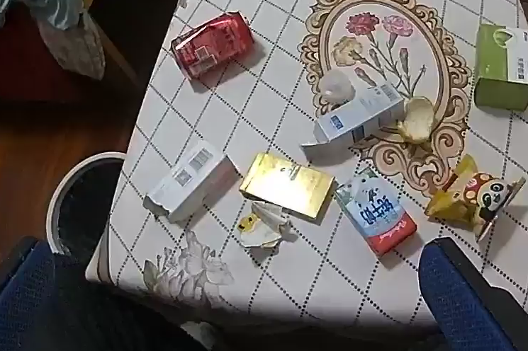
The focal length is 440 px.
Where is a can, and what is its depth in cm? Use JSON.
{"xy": [213, 52], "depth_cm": 60.6}
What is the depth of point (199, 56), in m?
0.605
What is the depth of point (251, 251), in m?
0.481
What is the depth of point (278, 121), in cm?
56.5
